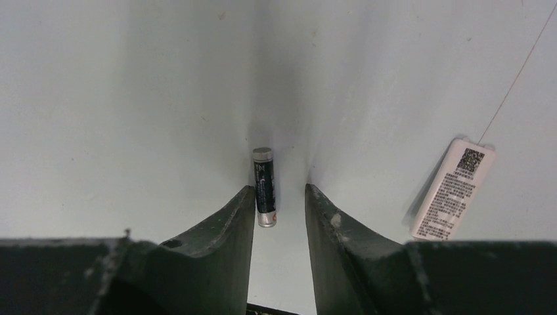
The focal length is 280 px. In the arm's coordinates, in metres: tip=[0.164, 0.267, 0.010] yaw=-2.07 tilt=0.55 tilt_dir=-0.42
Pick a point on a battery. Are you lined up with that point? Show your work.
Battery: at (263, 170)
Spot straight below the gripper: (279, 189)
Gap right in the image ≈ -0.007 m
Gap up in the image ≈ 0.013 m
Image right, in the arm's axes = (cos(yaw), sin(yaw)) = (cos(-2.07), sin(-2.07)) = (-0.479, -0.878)
Image up, in the arm's axes = (-sin(yaw), cos(yaw)) = (0.878, -0.479)
Move = gap right * image right + gap up * image up = -0.007 * (-0.479, -0.878) + 0.013 * (0.878, -0.479) = (0.015, 0.000) m
Target = tip + move = (0.164, 0.267) + (0.015, 0.000) = (0.179, 0.267) m
Distance to move = sqrt(0.015^2 + 0.000^2) = 0.015 m
Lined up (within 0.02 m)? 0.015 < 0.02, so yes
